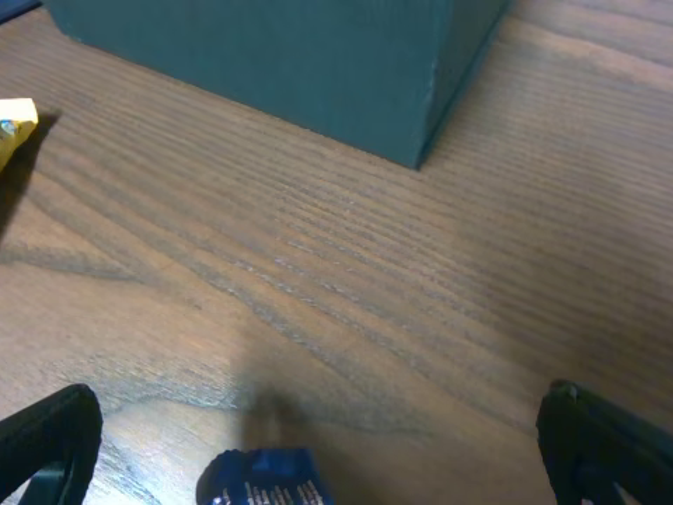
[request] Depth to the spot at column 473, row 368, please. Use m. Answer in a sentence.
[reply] The estimated depth of the spot at column 473, row 368 from the camera is 0.150 m.
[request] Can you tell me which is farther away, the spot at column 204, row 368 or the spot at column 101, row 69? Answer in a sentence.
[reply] Of the spot at column 204, row 368 and the spot at column 101, row 69, the more remote from the camera is the spot at column 101, row 69.
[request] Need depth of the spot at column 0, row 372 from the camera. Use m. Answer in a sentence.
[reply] From where the picture was taken, the spot at column 0, row 372 is about 0.152 m away.
